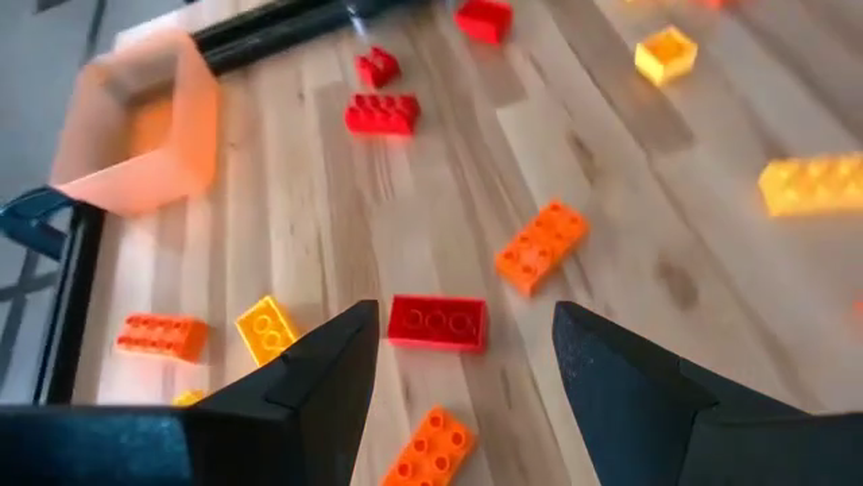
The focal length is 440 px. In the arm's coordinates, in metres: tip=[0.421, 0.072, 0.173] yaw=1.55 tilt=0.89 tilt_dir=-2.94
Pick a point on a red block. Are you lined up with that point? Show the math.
Red block: at (438, 323)
Where the gripper would land, going straight down: (533, 422)
Gap right in the picture ≈ -0.053 m
Gap up in the picture ≈ 0.061 m
Picture right, in the arm's axes = (cos(yaw), sin(yaw)) = (cos(1.55), sin(1.55)) = (0.021, 1.000)
Picture up, in the arm's axes = (-sin(yaw), cos(yaw)) = (-1.000, 0.021)
Move = gap right · picture right + gap up · picture up = -0.053 · (0.021, 1.000) + 0.061 · (-1.000, 0.021) = (-0.062, -0.052) m
New position = tip + move = (0.421, 0.072) + (-0.062, -0.052) = (0.359, 0.020) m
Length of the move = √((-0.062)² + (-0.052)²) = 0.081 m
Lined up (within 0.02 m)? 0.081 ≥ 0.02, so no
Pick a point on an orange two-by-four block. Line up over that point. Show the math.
Orange two-by-four block: at (553, 234)
Where the gripper would land, going straight down: (533, 422)
Gap right in the picture ≈ 0.028 m
Gap up in the picture ≈ 0.117 m
Picture right, in the arm's axes = (cos(yaw), sin(yaw)) = (cos(1.55), sin(1.55)) = (0.021, 1.000)
Picture up, in the arm's axes = (-sin(yaw), cos(yaw)) = (-1.000, 0.021)
Move = gap right · picture right + gap up · picture up = 0.028 · (0.021, 1.000) + 0.117 · (-1.000, 0.021) = (-0.116, 0.030) m
New position = tip + move = (0.421, 0.072) + (-0.116, 0.030) = (0.305, 0.102) m
Length of the move = √((-0.116)² + 0.030²) = 0.120 m
Lined up to begin with (within 0.02 m)? 0.120 ≥ 0.02, so no
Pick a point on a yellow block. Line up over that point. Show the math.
Yellow block: at (666, 51)
Where the gripper would land, going straight down: (533, 422)
Gap right in the picture ≈ 0.139 m
Gap up in the picture ≈ 0.274 m
Picture right, in the arm's axes = (cos(yaw), sin(yaw)) = (cos(1.55), sin(1.55)) = (0.021, 1.000)
Picture up, in the arm's axes = (-sin(yaw), cos(yaw)) = (-1.000, 0.021)
Move = gap right · picture right + gap up · picture up = 0.139 · (0.021, 1.000) + 0.274 · (-1.000, 0.021) = (-0.271, 0.145) m
New position = tip + move = (0.421, 0.072) + (-0.271, 0.145) = (0.150, 0.217) m
Length of the move = √((-0.271)² + 0.145²) = 0.307 m
Lined up to begin with (within 0.02 m)? 0.307 ≥ 0.02, so no
